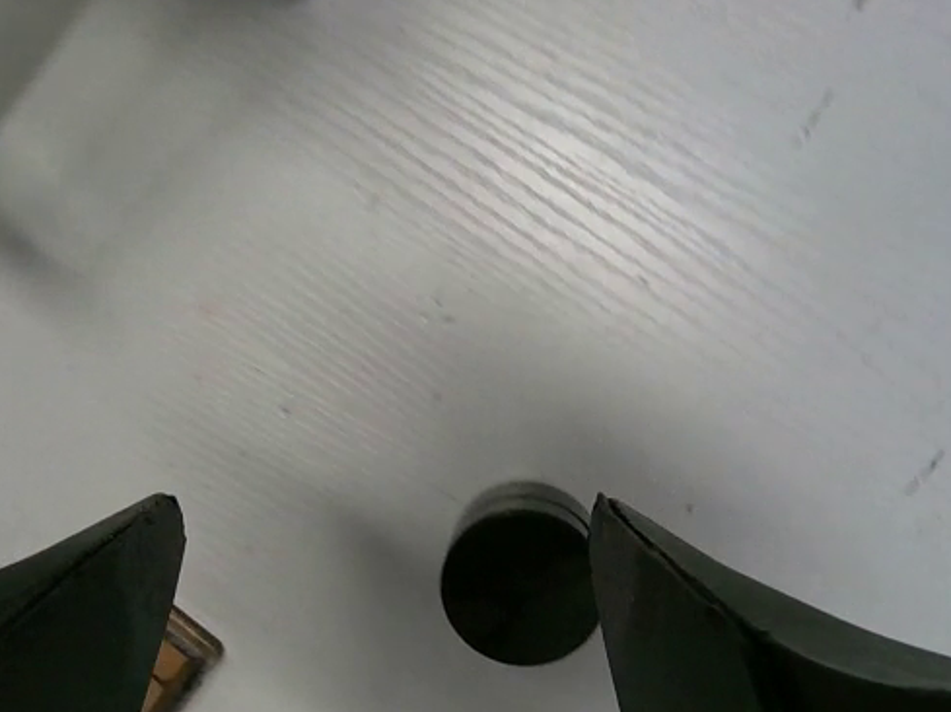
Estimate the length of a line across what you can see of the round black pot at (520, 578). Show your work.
Real size ≈ 5.5 cm
Edge pixels: (506, 482), (525, 666)
Size in pixels = √((525 − 506)² + (666 − 482)²) = 185 px
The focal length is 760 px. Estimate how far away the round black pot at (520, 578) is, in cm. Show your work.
Depth = focal length × real size / size in pixels = 760 × 5.5 / 185 = 22.6 cm
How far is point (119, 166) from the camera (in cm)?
23.7
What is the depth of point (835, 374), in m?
0.21
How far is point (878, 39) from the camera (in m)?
0.20
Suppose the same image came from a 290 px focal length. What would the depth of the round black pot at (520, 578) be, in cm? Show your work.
Depth = focal length × real size / size in pixels = 290 × 5.5 / 185 = 8.6 cm
